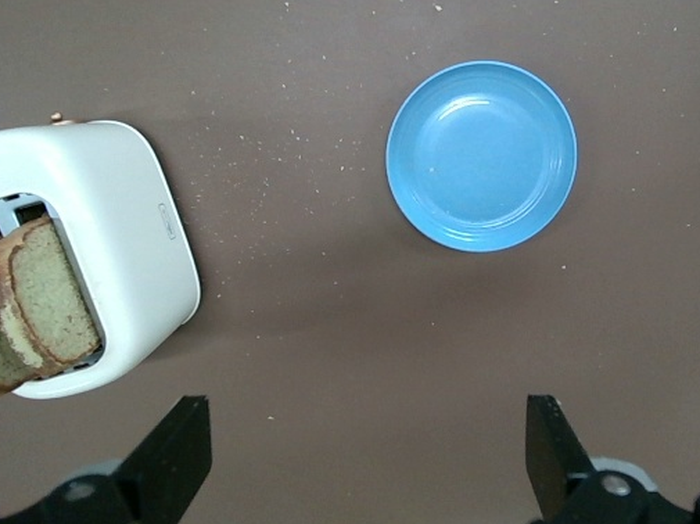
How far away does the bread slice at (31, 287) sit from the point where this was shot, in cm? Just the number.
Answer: 37
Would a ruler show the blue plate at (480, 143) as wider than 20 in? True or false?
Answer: false
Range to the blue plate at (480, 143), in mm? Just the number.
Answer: 567
